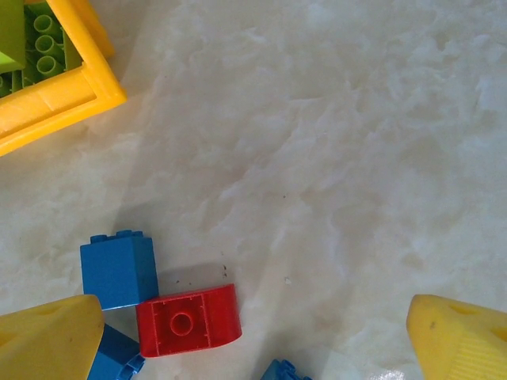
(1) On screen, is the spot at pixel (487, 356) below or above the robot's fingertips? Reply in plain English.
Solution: In the 2D image, the spot at pixel (487, 356) is below the robot's fingertips.
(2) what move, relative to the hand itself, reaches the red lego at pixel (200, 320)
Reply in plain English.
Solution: It's 0.032 meters left, 0.073 meters down and 0.062 meters forward.
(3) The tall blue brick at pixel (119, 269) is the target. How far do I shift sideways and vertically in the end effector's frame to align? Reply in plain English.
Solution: The alignment correction needed for the tall blue brick at pixel (119, 269) in the tool frame is 0.077 meters left and 0.044 meters down.
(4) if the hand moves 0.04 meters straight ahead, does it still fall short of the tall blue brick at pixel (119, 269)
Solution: Yes.
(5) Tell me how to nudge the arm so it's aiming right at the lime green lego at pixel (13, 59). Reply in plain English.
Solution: That's 0.150 meters left and 0.064 meters up.
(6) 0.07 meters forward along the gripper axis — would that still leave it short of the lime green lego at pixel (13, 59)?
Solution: Yes.
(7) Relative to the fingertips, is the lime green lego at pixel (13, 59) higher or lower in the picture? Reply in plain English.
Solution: In the picture, the lime green lego at pixel (13, 59) appears higher than the fingertips.
